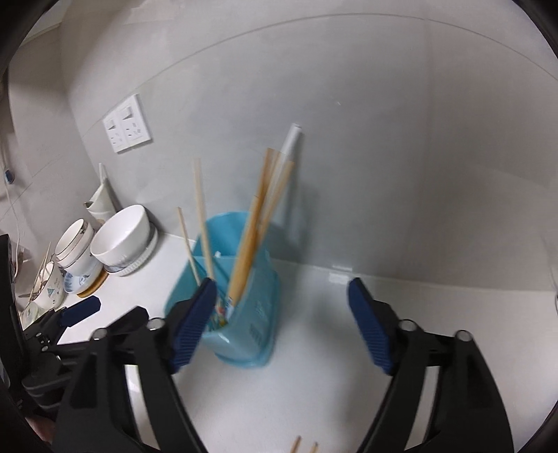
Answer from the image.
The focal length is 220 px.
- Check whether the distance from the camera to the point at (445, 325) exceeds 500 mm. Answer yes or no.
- No.
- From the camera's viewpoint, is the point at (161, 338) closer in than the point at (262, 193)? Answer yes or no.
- Yes.
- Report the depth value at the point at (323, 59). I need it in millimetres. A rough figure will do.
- Close to 146 mm.
